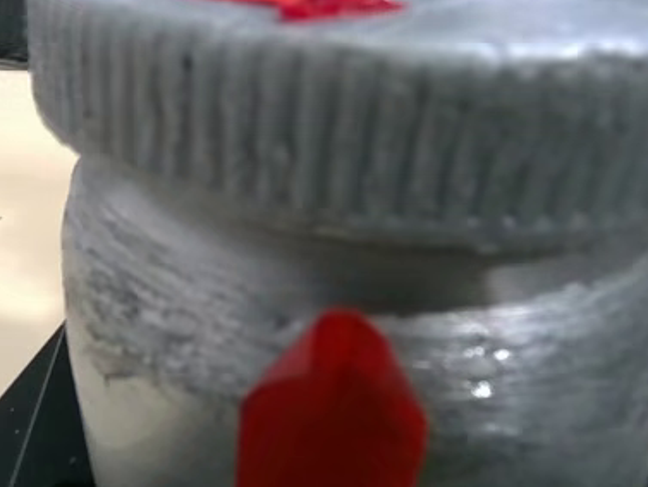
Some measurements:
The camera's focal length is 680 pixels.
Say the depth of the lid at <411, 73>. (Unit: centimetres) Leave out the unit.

5.2

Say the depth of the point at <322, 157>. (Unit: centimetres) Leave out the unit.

5.5

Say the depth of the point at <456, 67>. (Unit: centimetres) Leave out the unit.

5.2

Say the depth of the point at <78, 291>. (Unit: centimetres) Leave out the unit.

5.9

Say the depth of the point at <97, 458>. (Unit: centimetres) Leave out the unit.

6.0

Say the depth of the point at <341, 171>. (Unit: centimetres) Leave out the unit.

5.5

